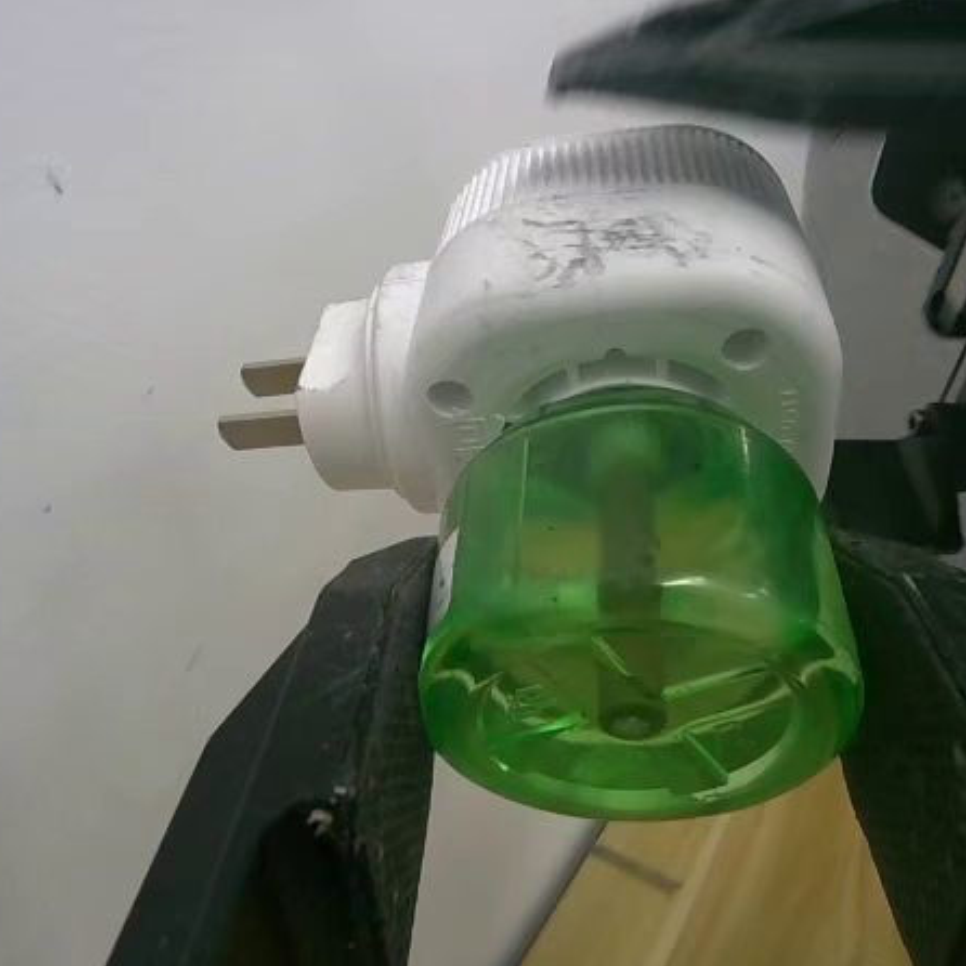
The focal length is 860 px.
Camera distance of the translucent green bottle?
About 73 mm
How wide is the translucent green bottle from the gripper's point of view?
About 36 mm
